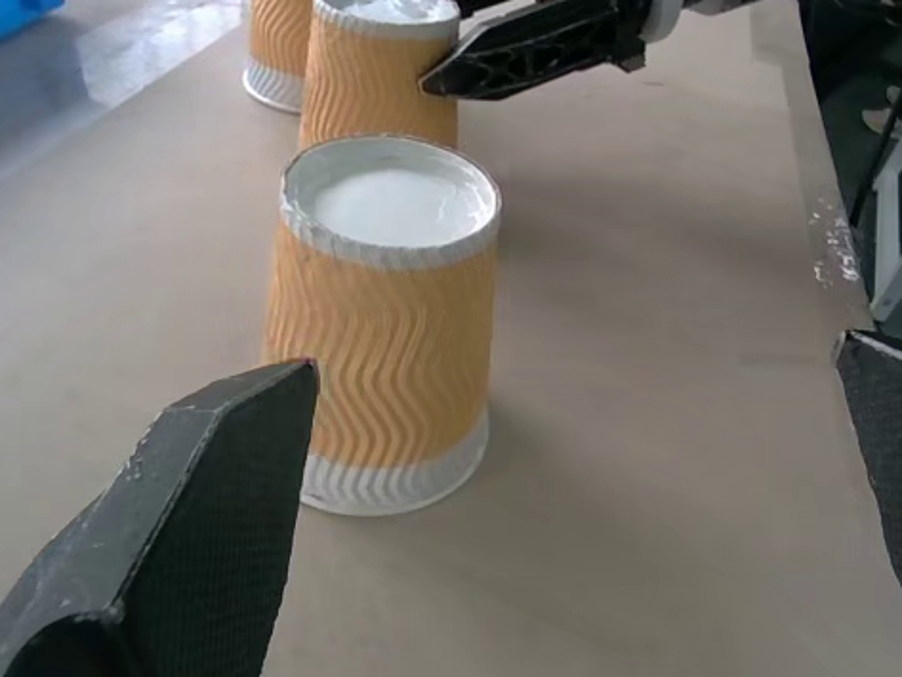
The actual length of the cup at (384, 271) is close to 10.4 centimetres.
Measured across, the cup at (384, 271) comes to 6.0 centimetres.
